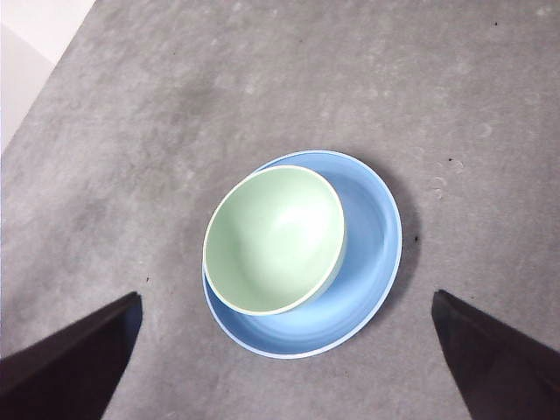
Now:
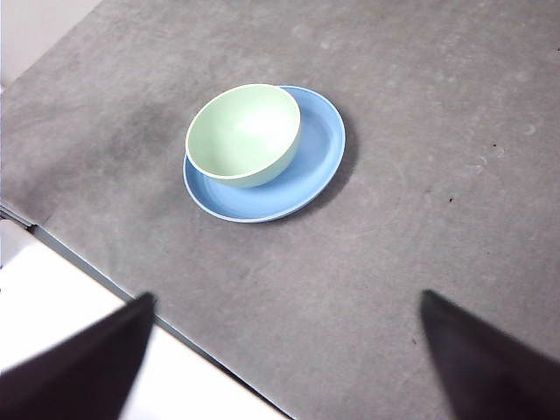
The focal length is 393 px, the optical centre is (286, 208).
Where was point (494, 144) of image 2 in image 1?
[450, 158]
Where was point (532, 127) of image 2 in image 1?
[488, 126]
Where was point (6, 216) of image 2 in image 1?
out of view
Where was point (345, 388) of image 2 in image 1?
out of view
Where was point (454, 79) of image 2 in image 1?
[389, 91]
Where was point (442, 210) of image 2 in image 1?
[409, 254]
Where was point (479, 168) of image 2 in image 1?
[439, 192]
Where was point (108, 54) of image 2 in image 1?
[48, 157]
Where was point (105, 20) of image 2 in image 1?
[40, 121]
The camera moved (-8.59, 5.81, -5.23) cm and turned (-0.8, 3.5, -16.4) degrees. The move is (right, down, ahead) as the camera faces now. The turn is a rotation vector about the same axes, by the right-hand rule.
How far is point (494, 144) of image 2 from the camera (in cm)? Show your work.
In image 1: (450, 158)
Lens distortion: small
Corrected for the turn = (450, 158) rotated by (0.8, -3.5, 16.4) degrees = (431, 198)
Parallax in x = 431 - 494 = -63 px
Pixels from centre = 431 - 286 = 145 px
Depth = (focal length * move right - pixels from centre * move ahead) / parallax = (393 * (-8.59) - 145 * (-5.23)) / (-63) = (-3375.87 - (-758.35)) / (-63) = -2617.52 / (-63) = 41.5 cm
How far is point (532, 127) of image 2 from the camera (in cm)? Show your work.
In image 1: (488, 126)
Lens distortion: small
Corrected for the turn = (488, 126) rotated by (0.8, -3.5, 16.4) degrees = (474, 178)
Parallax in x = 474 - 532 = -58 px
Pixels from centre = 474 - 286 = 188 px
Depth = (focal length * move right - pixels from centre * move ahead) / parallax = (393 * (-8.59) - 188 * (-5.23)) / (-58) = (-3375.87 - (-983.24)) / (-58) = -2392.63 / (-58) = 41.3 cm
